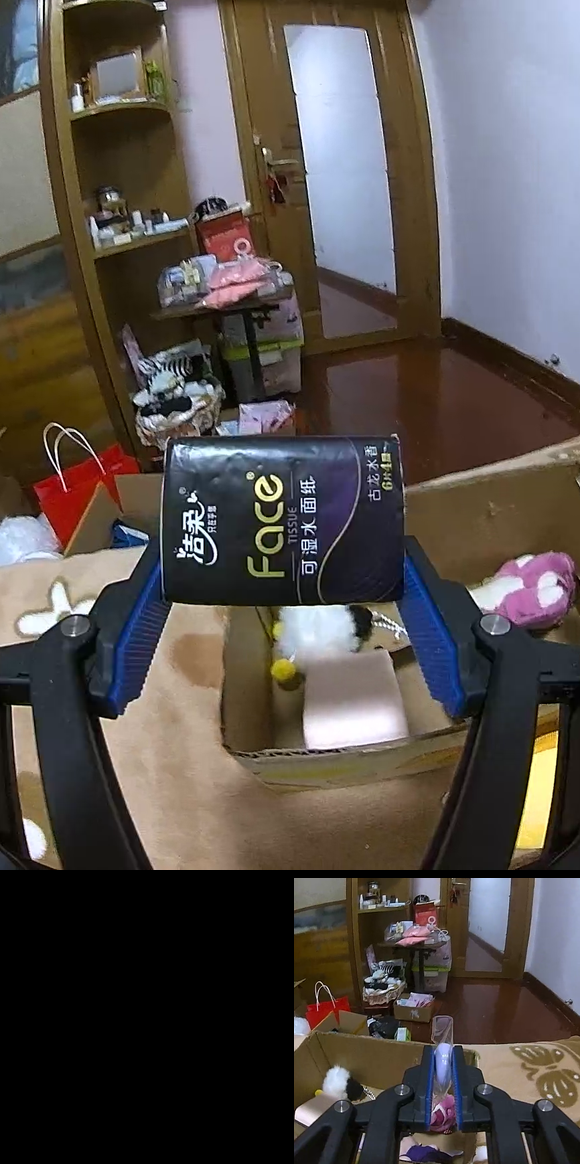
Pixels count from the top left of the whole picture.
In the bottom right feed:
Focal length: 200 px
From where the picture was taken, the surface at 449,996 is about 5 ft away.
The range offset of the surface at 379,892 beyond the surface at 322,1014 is 1 ft.
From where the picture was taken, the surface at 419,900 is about 5 ft away.
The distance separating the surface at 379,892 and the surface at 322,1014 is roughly 3 ft.
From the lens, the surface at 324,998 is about 4 ft away.
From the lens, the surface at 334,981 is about 4 ft away.
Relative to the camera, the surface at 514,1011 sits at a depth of 5 ft.
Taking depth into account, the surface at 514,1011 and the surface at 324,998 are 5 ft apart.
